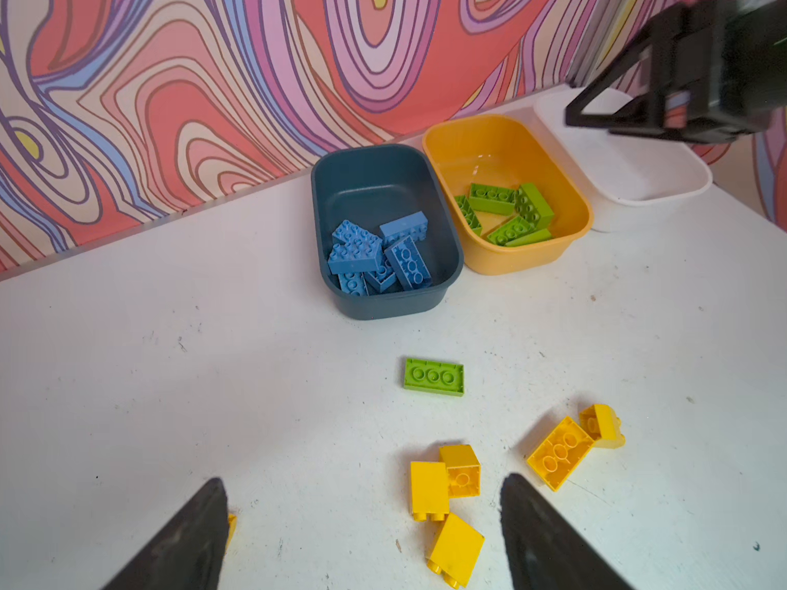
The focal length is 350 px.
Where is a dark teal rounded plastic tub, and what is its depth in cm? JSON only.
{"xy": [375, 183], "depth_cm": 53.6}
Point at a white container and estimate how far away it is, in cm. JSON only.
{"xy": [636, 176], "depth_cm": 54.1}
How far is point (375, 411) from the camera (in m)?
0.371
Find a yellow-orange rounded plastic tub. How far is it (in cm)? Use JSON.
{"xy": [485, 149], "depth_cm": 56.2}
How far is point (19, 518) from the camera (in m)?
0.330
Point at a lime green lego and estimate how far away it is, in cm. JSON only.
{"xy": [430, 376], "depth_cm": 38.0}
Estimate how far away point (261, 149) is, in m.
0.552
